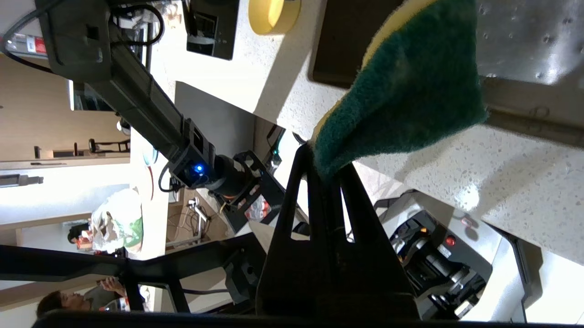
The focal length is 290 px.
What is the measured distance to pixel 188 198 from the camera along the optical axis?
10.898 feet

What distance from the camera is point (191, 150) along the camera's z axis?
53.9cm

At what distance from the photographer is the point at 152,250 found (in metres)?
1.480

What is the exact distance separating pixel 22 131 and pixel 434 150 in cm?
352.4

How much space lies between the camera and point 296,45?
0.549 metres

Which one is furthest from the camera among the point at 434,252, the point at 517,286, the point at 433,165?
the point at 434,252

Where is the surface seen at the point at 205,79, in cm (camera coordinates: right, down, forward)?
(-25.5, -24.9, 86.1)

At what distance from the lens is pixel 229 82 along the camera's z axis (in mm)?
750

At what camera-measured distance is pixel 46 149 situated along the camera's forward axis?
109.95 inches

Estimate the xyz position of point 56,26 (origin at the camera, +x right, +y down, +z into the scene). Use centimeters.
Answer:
(-25.8, -15.2, 31.9)

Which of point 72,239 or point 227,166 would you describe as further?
point 72,239

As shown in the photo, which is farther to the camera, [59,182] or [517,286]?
[59,182]

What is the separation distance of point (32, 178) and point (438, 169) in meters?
3.556

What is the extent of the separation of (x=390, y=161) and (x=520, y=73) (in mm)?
259

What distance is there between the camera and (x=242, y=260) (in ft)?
1.094

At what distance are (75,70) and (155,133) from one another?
151mm

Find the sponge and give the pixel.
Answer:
(406, 91)

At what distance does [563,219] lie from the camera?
0.273m
